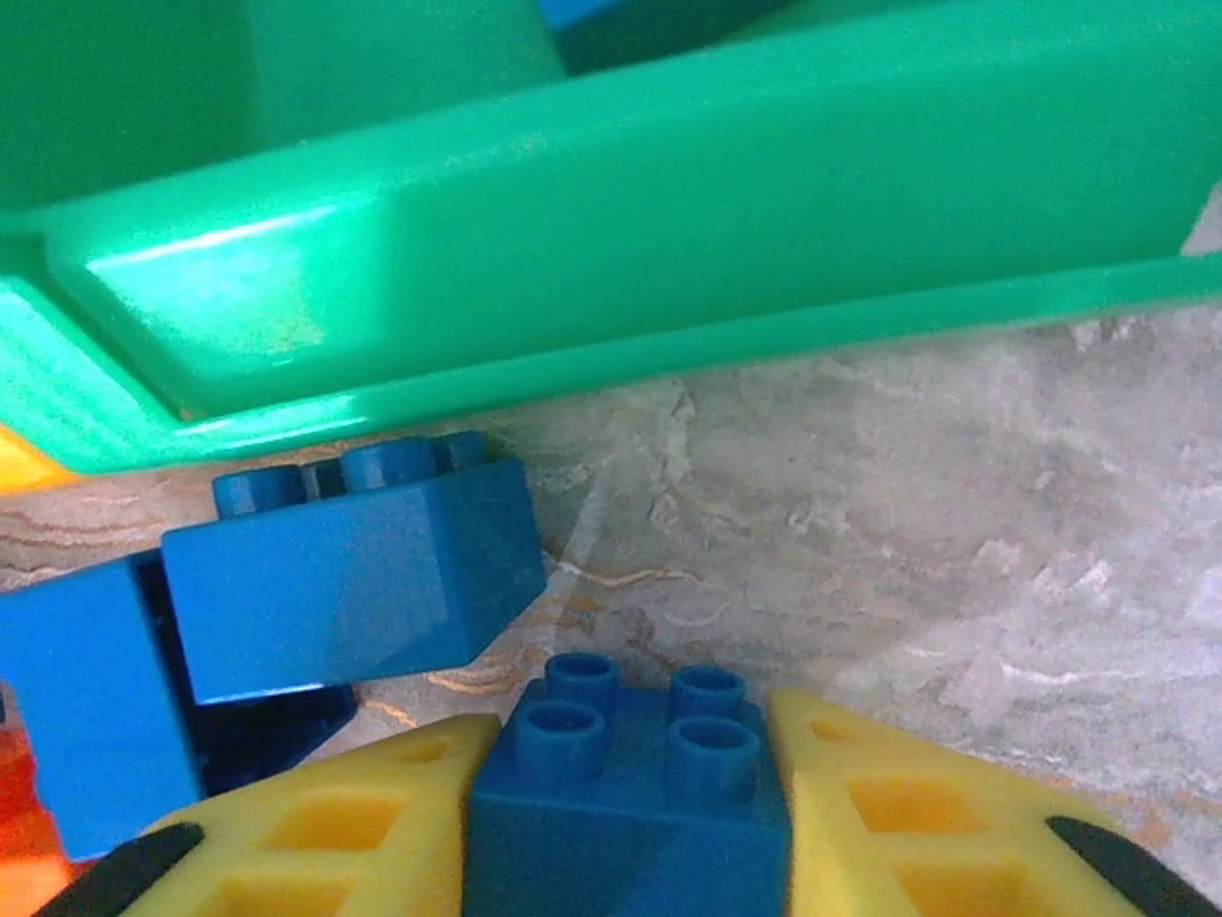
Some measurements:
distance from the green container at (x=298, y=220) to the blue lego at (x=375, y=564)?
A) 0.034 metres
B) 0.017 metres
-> A
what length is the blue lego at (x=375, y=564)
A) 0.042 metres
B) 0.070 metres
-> A
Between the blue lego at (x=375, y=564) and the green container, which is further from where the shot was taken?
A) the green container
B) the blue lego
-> B
